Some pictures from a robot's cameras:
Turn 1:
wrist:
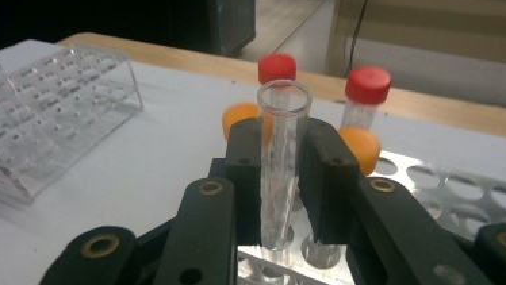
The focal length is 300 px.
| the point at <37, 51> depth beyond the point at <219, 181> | 41cm |
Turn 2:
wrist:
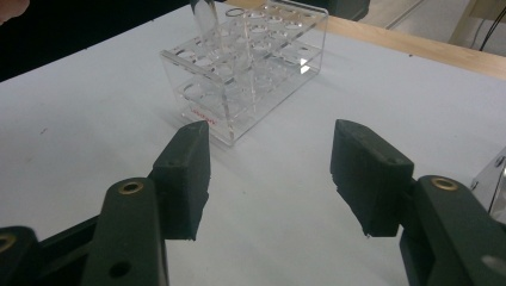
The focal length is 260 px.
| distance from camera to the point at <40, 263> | 6cm |
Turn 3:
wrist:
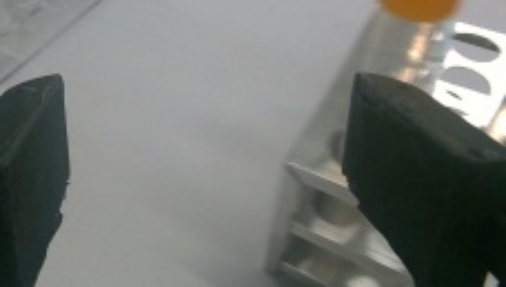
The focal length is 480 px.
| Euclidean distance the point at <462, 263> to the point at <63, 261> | 17cm |
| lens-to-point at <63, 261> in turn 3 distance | 20cm |
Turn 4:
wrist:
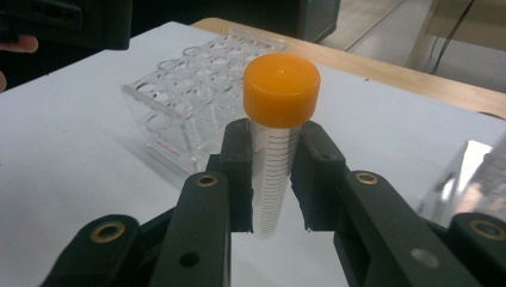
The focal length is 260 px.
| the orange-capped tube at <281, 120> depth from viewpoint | 7cm |
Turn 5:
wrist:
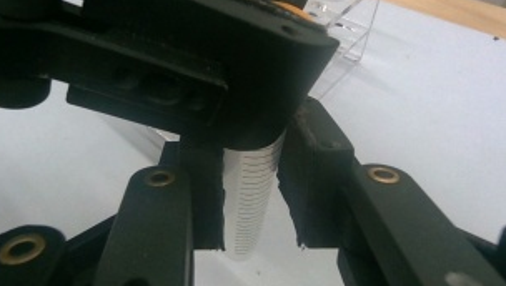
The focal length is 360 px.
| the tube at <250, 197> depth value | 11cm |
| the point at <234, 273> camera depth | 18cm |
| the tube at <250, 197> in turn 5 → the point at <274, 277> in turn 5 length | 8cm |
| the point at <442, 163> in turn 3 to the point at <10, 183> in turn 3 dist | 6cm |
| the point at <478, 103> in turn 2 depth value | 26cm |
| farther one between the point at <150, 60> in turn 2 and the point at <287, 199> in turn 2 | the point at <150, 60> in turn 2 |
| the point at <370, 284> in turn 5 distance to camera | 8cm |
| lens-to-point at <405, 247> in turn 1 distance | 5cm |
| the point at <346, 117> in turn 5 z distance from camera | 25cm |
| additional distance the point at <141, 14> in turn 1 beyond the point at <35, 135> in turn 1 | 107cm |
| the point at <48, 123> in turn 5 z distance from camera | 24cm |
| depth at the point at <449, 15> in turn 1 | 120cm |
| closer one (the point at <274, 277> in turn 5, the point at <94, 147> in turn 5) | the point at <274, 277> in turn 5 |
